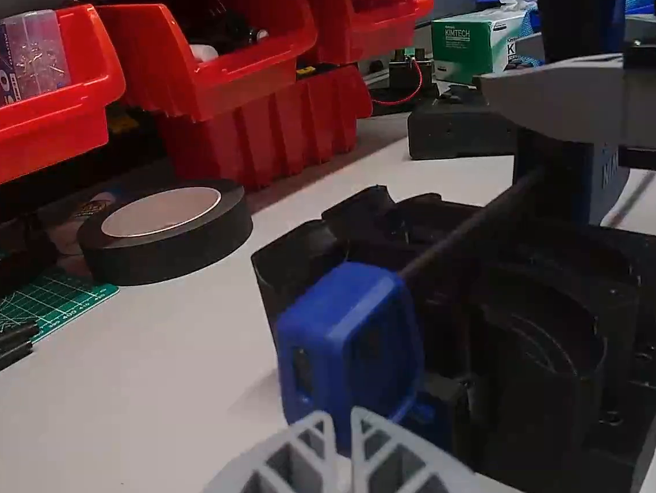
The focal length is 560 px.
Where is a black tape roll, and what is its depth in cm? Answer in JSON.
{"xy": [153, 237], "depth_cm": 31.9}
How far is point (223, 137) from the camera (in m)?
0.403
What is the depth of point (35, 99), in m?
0.253
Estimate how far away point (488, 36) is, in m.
0.607
